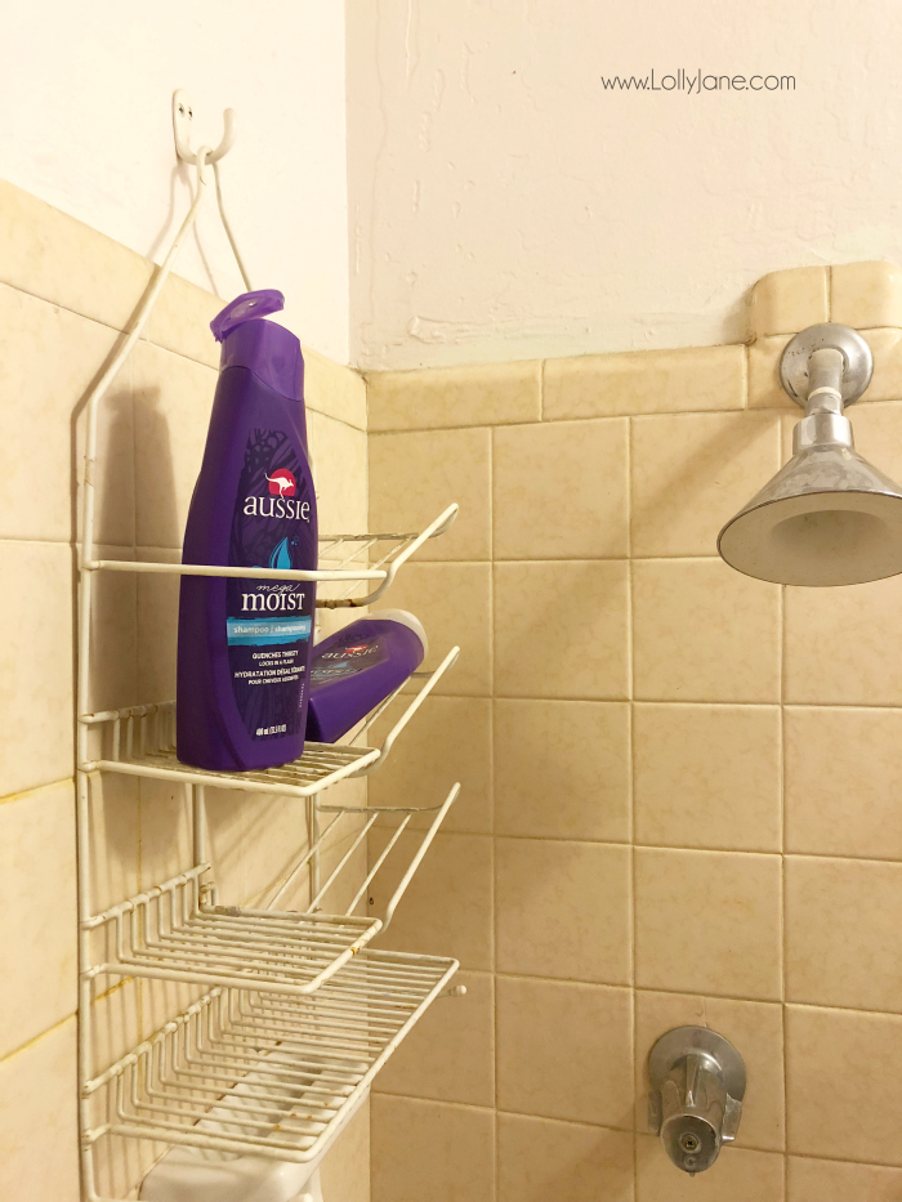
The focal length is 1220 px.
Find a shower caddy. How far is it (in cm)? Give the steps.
Location: (246, 965)
Endpoints: (231, 115), (254, 1151)
Size in pixels = sqrt((254 - 231)^2 + (1151 - 115)^2) = 1036 px
Real size: about 51.1 cm
Distance from the camera = focal length * real size / size in pixels = 1220 * 51.1 / 1036 = 60.2 cm
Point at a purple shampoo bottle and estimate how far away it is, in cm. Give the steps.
Location: (250, 534)
Endpoints: (239, 769), (266, 290)
Size in pixels = sqrt((266 - 239)^2 + (769 - 290)^2) = 480 px
Real size: about 21.6 cm
Distance from the camera = focal length * real size / size in pixels = 1220 * 21.6 / 480 = 54.9 cm
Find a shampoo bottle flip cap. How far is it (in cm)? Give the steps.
Location: (260, 342)
Endpoints: (231, 302), (302, 400)
Size in pixels = sqrt((302 - 231)^2 + (400 - 302)^2) = 121 px
Real size: about 5.6 cm
Distance from the camera = focal length * real size / size in pixels = 1220 * 5.6 / 121 = 56.5 cm
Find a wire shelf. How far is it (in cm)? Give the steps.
Location: (295, 778)
Endpoints: (79, 765), (393, 742)
Size in pixels = sqrt((393 - 79)^2 + (765 - 742)^2) = 315 px
Real size: about 14.8 cm
Distance from the camera = focal length * real size / size in pixels = 1220 * 14.8 / 315 = 57.3 cm
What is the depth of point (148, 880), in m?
0.594
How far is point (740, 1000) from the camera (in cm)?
79.9
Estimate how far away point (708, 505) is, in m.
0.800
